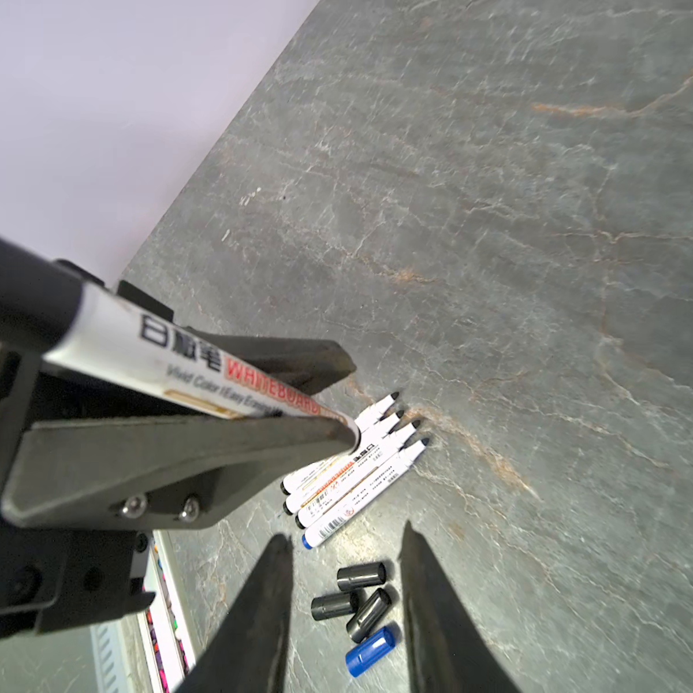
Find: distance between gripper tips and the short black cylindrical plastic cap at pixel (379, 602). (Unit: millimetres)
205 mm

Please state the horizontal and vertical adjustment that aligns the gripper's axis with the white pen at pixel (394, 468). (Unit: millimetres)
right 38 mm, then down 121 mm

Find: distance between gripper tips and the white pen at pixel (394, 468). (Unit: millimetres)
196 mm

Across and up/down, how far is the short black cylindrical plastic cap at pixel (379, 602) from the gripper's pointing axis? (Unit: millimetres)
right 24 mm, then down 180 mm

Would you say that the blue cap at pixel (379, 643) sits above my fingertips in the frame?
no

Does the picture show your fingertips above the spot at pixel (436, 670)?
yes

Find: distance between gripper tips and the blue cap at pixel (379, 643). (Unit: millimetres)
211 mm

